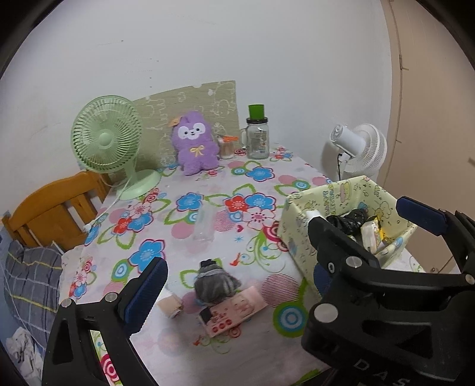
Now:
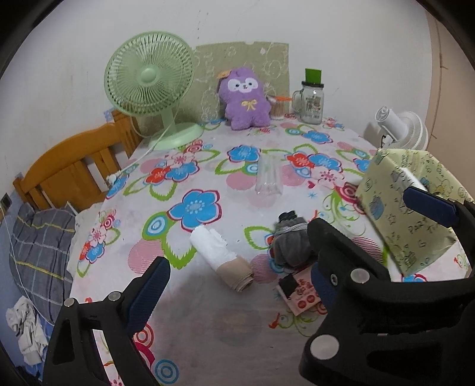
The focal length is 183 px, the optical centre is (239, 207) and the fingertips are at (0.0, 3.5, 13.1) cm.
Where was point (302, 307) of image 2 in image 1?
[215, 331]
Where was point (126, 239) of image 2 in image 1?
[101, 281]
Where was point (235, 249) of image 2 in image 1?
[172, 288]
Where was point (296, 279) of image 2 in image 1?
[211, 311]
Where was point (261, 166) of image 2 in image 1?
[199, 215]
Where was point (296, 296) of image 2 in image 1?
[211, 323]
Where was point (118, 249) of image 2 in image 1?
[95, 289]
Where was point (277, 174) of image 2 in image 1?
[210, 222]
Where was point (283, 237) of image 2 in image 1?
[199, 280]
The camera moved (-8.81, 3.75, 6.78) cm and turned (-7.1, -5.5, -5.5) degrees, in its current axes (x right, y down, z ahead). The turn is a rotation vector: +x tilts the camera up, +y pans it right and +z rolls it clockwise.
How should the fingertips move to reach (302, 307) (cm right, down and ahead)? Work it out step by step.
In image 1: (215, 331)
Lens distortion: too large to triangulate
Depth ≈ 15.4 cm
Right of the camera ≈ 6.2 cm
Down from the camera ≈ 9.9 cm
From the fingertips = (right, down, depth) - fingertips = (6.2, 9.9, 15.4) - (0.0, 3.5, 13.1) = (6.2, 6.4, 2.3) cm
Would closing now pinch that exact spot? no
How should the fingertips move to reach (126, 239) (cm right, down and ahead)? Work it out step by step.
In image 1: (101, 281)
Lens distortion: too large to triangulate
Depth ≈ 23.9 cm
Right of the camera ≈ -17.3 cm
Down from the camera ≈ 4.9 cm
From the fingertips = (right, down, depth) - fingertips = (-17.3, 4.9, 23.9) - (0.0, 3.5, 13.1) = (-17.3, 1.4, 10.8) cm
Would closing now pinch that exact spot? no
